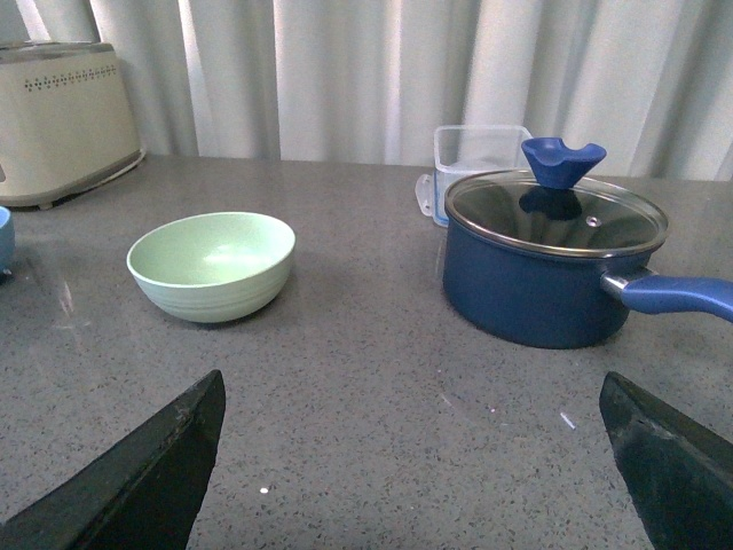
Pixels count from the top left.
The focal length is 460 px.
Assuming grippers parked at each side edge of the image and the closer one picks things up, will the left gripper pick up the green bowl near (210, 268)?
yes
To drag the green bowl near (210, 268) away from the centre of the photo, which way should it be pulled, right or left?
left
